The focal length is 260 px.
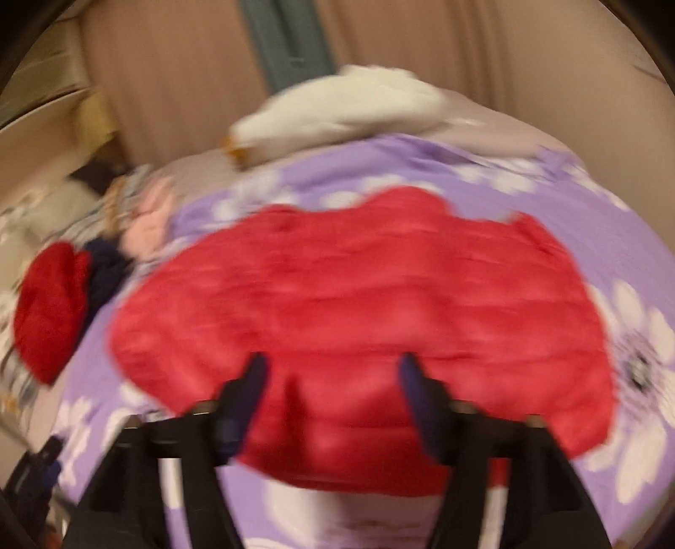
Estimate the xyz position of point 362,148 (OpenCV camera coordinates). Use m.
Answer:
(0.049, -0.276, 0.454)

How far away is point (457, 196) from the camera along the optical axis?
36.1cm

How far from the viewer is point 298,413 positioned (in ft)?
0.38

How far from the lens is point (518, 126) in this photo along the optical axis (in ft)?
1.40

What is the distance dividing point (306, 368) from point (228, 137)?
2.065 ft

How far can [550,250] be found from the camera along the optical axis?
172mm

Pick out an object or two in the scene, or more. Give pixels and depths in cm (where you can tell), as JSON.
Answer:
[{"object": "purple flowered sheet", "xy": [612, 220]}, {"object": "bright red puffer jacket", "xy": [359, 313], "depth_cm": 13.4}]

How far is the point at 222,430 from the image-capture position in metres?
0.07

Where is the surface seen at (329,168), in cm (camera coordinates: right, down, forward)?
(-1.6, -23.9, 47.3)

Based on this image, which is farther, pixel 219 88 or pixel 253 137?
pixel 219 88

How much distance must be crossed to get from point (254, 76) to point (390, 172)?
0.98 m

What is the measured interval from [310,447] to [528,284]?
171mm

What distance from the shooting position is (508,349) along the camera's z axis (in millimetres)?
121

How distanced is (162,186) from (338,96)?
0.53 metres

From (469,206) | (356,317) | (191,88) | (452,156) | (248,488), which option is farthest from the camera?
(191,88)

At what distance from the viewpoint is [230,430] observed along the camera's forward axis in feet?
0.23

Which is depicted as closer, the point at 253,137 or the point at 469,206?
the point at 469,206

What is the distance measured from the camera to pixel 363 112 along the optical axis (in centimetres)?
43.9
